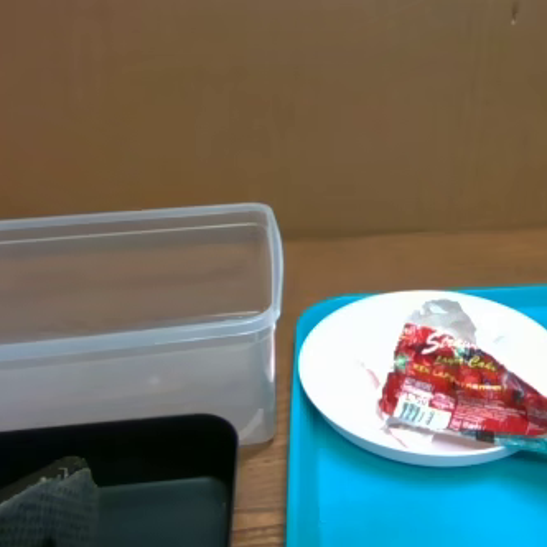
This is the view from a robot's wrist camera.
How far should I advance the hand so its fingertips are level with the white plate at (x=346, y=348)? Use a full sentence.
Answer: The approach depth from the fingertips to the white plate at (x=346, y=348) is about 0.277m.
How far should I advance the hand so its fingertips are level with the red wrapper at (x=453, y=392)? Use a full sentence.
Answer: The approach depth from the fingertips to the red wrapper at (x=453, y=392) is about 0.184m.
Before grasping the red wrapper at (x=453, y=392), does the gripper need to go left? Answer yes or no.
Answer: No
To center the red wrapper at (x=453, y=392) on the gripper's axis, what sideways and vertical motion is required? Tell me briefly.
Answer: Move the gripper 0.058m to the right and 0.113m down.
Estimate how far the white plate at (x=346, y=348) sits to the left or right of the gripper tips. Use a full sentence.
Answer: The sideways correction needed to align the end effector with the white plate at (x=346, y=348) is 0.006m to the left.
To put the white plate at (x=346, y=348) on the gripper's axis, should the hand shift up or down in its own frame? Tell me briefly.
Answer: The gripper should go down.
